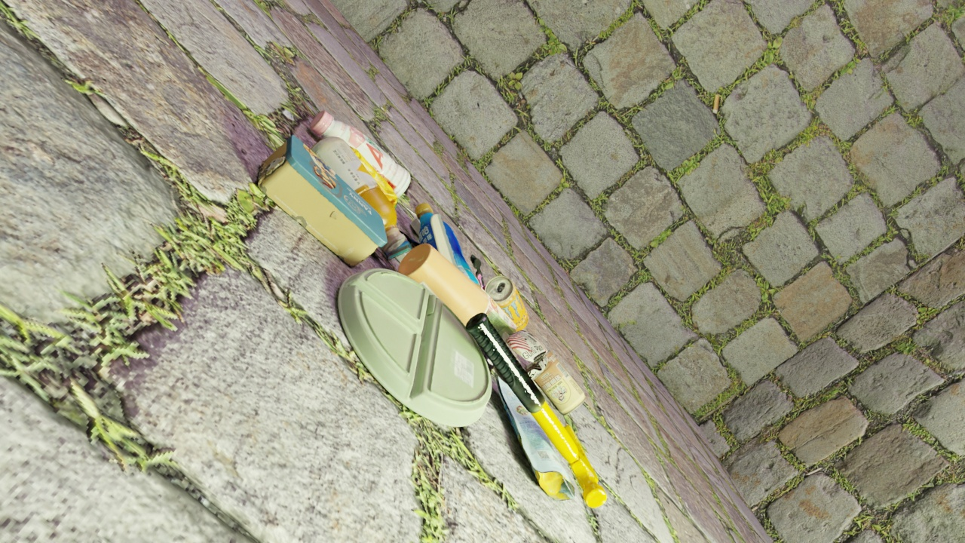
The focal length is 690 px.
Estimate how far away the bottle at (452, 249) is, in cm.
120.6
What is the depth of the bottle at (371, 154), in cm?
122.1
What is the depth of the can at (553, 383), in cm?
129.5
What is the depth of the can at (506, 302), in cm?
132.2
